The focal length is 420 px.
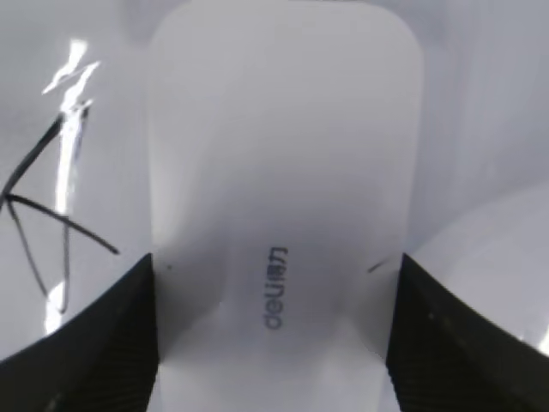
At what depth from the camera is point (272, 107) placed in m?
0.094

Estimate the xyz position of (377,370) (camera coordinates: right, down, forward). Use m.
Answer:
(0.027, 0.048, 0.114)

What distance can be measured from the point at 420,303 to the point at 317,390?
0.145ft

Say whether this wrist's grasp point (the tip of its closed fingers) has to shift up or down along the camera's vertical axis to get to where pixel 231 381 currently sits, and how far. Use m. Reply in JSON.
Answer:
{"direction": "down", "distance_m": 0.025}

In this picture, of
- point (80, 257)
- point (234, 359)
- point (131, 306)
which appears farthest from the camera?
point (80, 257)

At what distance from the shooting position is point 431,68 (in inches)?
4.58

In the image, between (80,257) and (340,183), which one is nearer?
(340,183)

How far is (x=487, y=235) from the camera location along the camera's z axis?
131 millimetres

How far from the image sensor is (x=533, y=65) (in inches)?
4.45

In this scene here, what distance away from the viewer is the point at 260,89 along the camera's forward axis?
9.4 cm

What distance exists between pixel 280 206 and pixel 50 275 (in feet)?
0.323

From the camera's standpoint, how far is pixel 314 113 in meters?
0.094

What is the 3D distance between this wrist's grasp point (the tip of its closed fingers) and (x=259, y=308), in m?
0.019

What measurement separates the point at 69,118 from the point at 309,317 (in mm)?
91

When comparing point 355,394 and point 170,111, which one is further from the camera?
point 355,394

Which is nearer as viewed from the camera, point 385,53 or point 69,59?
point 385,53

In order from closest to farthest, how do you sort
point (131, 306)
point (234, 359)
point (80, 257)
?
point (131, 306)
point (234, 359)
point (80, 257)

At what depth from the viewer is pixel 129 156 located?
0.425 feet

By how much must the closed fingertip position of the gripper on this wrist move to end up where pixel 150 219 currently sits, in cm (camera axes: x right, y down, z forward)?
(-4.0, -1.6, 1.5)

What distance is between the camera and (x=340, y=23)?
9.2cm

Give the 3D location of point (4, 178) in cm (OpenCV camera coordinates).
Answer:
(-8.7, -0.4, 13.6)

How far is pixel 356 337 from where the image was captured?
10.9 cm

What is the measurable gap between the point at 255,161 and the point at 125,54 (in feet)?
0.179

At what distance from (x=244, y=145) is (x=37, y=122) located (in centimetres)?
7.4

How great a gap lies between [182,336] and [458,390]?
0.219ft

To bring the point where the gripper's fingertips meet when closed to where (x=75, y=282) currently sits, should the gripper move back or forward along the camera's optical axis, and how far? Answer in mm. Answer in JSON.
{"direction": "forward", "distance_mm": 27}

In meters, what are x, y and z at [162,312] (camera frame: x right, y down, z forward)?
(-0.029, 0.031, 0.106)
